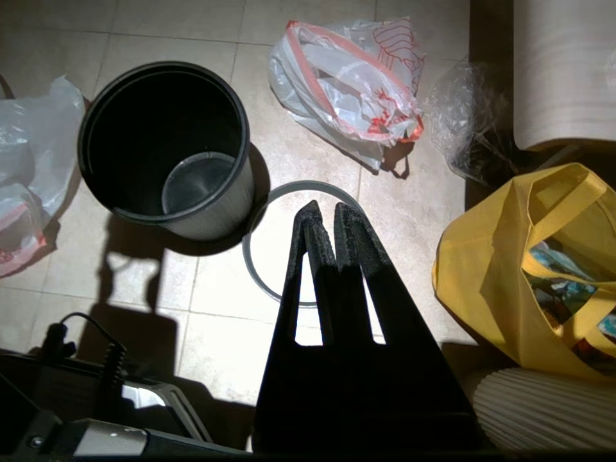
Which of these is closer to the viewer: the spot at pixel (x=450, y=142) or the spot at pixel (x=244, y=165)? -> The spot at pixel (x=244, y=165)
From the camera, how far is the spot at pixel (x=565, y=107)? Measure in cm. -> 44.7 centimeters
From where this photo was taken, how far away is the spot at pixel (x=593, y=31)? Measure in cm. -> 46.4 centimeters
